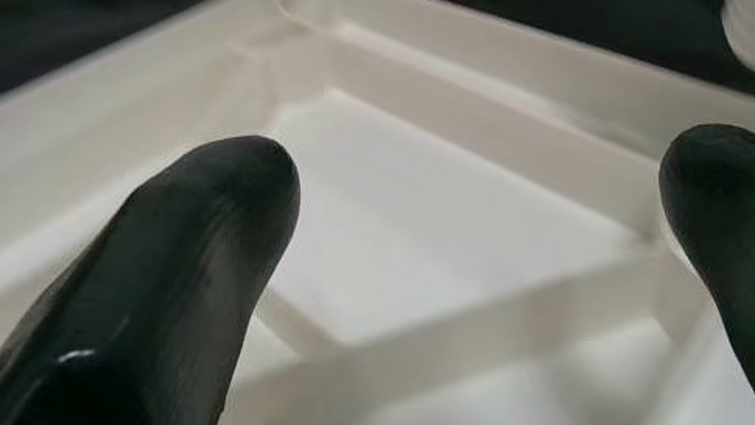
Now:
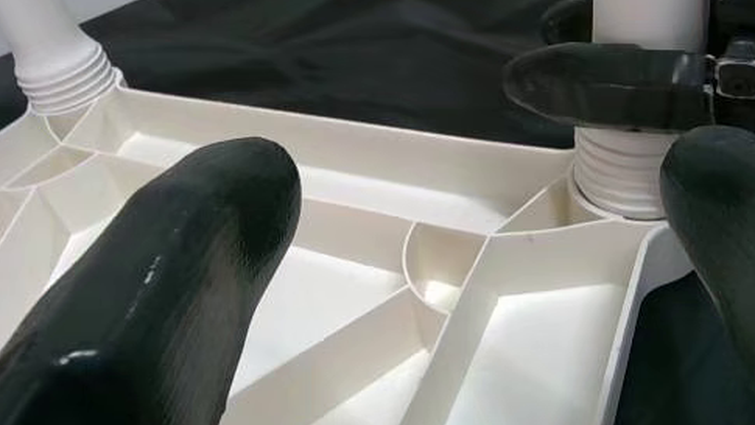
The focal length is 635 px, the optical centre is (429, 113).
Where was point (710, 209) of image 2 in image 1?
on the gripper
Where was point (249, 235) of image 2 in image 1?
on the gripper
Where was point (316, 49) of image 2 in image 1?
out of view
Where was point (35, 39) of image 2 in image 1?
out of view
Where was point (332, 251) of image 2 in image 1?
[552, 185]
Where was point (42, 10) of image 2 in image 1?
out of view
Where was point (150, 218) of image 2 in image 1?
on the gripper
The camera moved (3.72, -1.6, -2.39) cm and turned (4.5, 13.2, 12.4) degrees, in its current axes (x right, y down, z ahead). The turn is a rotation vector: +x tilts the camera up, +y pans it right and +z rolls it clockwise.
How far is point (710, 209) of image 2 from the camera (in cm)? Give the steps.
In image 1: it moves with the camera, so can't triangulate
Depth ≈ 8.8 cm
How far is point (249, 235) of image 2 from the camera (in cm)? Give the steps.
In image 1: it moves with the camera, so can't triangulate
Depth ≈ 8.1 cm
